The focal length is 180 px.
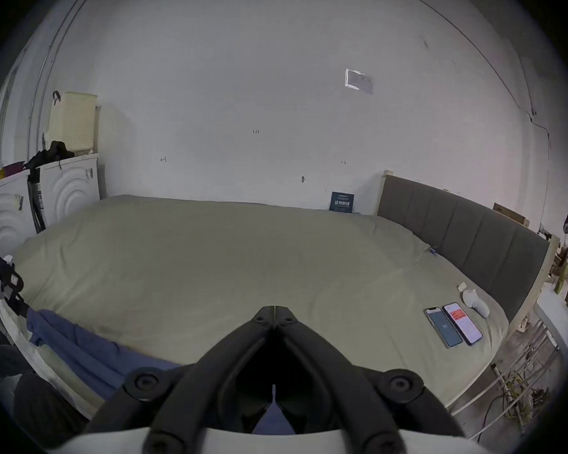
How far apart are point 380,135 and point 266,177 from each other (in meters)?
0.896

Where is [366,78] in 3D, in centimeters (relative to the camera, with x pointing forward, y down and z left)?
(96.9, -107.1, -60.8)

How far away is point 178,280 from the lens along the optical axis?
1.315 ft

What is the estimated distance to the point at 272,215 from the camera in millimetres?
976

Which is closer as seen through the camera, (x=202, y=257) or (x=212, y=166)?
(x=202, y=257)

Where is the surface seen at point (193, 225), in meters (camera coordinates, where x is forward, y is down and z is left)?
(0.730, -0.008, 0.389)

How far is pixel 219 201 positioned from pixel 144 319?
0.934 metres

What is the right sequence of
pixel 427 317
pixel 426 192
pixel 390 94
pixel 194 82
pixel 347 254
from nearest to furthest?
pixel 427 317 < pixel 347 254 < pixel 426 192 < pixel 194 82 < pixel 390 94

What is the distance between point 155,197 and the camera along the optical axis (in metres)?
1.146

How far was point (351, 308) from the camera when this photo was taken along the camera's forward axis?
39.9cm

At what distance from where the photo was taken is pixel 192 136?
1030 millimetres

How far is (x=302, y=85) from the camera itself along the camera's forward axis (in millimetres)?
978

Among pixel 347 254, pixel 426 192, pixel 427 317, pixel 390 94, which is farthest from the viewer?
pixel 390 94

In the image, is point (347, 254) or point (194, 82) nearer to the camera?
point (347, 254)

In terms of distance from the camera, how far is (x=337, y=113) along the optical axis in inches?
42.02

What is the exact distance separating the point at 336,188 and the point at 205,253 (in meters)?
1.017

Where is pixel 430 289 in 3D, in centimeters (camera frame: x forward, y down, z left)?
(46.0, 20.3, -48.0)

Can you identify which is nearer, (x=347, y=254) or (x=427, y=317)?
(x=427, y=317)

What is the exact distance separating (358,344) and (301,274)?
248 millimetres

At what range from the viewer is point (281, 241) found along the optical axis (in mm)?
687

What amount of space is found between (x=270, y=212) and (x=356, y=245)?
1.701 feet

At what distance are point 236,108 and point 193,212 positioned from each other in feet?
2.354

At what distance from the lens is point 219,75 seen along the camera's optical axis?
89.0 centimetres
